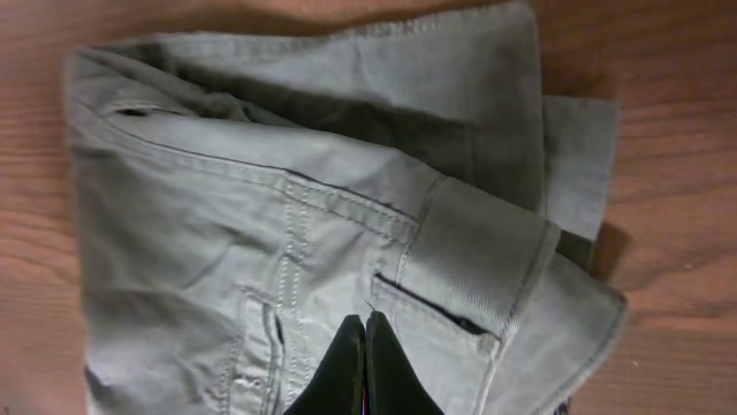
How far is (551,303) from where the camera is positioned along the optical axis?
0.14m

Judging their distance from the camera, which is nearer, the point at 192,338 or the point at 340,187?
the point at 340,187

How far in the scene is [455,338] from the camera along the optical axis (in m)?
0.16

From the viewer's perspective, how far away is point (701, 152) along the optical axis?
137 millimetres

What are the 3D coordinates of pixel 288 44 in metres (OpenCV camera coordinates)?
(-0.036, -0.075, 0.174)

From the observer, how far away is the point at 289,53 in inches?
6.83

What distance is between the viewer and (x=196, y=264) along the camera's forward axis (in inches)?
8.28

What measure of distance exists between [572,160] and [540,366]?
8.4 centimetres

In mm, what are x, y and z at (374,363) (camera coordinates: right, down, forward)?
(2, 30, 70)

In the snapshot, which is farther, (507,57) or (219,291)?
(219,291)

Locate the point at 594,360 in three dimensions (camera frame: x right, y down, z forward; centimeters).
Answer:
(8.8, 5.9, 14.2)

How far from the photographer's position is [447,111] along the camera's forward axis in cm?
16.0

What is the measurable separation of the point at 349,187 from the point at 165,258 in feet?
0.41

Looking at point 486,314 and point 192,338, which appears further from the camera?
point 192,338

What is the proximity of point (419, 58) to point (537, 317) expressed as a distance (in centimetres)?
11.6

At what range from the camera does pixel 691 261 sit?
0.475ft

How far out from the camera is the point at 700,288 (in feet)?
0.48

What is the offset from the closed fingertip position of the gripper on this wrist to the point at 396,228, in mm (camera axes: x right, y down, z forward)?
(14, -25, 69)

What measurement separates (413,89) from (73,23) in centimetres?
20.1

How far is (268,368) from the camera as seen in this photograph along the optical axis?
0.21 meters

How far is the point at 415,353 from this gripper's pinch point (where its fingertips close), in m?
0.08

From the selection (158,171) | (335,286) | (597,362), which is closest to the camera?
(597,362)

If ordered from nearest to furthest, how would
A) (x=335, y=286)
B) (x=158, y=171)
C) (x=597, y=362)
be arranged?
(x=597, y=362)
(x=335, y=286)
(x=158, y=171)

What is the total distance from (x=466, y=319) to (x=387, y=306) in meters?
0.04

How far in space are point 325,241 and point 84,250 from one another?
16.6cm

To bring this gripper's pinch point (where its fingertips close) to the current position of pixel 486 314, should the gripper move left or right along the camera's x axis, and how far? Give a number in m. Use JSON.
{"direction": "right", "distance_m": 0.049}

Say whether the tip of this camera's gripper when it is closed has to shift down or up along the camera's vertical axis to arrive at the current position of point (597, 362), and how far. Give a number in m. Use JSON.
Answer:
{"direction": "down", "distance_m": 0.025}
